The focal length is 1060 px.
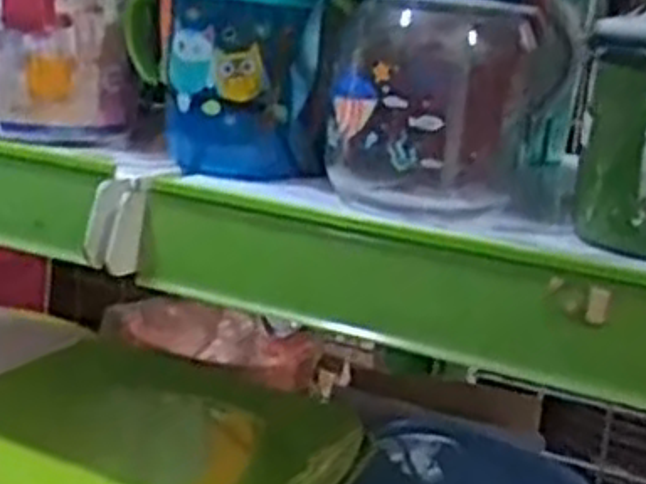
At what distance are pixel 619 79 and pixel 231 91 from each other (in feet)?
0.549

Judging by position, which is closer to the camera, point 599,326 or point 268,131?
point 599,326

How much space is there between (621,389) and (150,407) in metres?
0.311

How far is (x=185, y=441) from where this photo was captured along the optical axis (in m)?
0.583

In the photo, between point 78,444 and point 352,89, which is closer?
point 352,89

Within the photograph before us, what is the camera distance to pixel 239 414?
599 millimetres

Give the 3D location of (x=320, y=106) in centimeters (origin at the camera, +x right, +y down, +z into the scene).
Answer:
(-0.1, -5.6, 43.6)

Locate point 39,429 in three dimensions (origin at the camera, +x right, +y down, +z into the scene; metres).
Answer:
(-0.153, 0.101, 0.581)

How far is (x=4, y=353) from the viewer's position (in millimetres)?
831

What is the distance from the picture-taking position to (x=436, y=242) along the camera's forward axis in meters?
0.392

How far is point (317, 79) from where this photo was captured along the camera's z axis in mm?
435

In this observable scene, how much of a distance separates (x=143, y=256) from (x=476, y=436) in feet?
0.926

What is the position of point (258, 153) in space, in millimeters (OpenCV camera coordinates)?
(-29, -39, 468)

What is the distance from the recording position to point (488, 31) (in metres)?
0.434

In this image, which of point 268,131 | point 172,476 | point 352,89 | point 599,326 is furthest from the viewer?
point 172,476

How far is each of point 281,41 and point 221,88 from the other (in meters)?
0.035

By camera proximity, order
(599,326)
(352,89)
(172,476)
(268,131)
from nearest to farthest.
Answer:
(599,326) → (352,89) → (268,131) → (172,476)

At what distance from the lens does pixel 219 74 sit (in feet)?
1.496

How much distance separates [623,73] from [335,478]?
25.2 centimetres

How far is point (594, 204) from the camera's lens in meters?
0.399

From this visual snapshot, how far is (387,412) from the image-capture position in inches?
27.53

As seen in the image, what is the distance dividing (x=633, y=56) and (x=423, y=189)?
0.112m

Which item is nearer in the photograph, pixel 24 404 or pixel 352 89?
pixel 352 89
